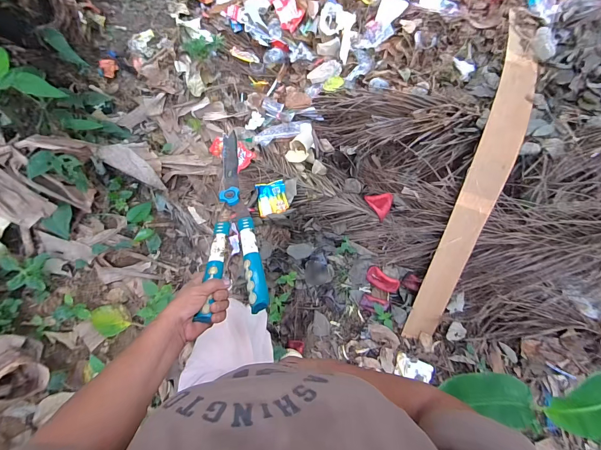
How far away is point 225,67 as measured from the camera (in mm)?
1608

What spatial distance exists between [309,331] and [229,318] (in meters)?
0.671

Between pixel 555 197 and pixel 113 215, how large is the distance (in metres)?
1.895

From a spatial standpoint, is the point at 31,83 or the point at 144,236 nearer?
the point at 31,83

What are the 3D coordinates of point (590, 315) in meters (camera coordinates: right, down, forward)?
(1.216, 0.379, 1.326)

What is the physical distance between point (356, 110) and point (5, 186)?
139.0 centimetres

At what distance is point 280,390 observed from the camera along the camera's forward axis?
1.000ft

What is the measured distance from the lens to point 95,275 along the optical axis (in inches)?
49.55

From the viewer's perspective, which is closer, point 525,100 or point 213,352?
point 213,352

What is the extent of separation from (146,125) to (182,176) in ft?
1.022

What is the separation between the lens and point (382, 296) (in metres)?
1.340

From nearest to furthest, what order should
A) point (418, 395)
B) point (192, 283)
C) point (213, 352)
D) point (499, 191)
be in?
point (418, 395), point (192, 283), point (213, 352), point (499, 191)

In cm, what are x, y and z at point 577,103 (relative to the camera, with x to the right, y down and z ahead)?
(109.1, -47.9, 124.5)

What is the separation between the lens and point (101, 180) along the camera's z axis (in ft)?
4.150

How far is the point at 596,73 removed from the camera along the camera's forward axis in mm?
1241

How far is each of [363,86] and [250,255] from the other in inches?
46.38

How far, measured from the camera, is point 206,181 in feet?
4.796

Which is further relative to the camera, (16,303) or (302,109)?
(302,109)

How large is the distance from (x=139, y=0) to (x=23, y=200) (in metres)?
1.211

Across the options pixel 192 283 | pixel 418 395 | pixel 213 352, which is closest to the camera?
pixel 418 395

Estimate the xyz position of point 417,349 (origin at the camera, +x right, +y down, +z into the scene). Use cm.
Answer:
(49.0, 52.2, 132.5)

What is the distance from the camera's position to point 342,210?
1.397 meters

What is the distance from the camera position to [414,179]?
139.6 cm
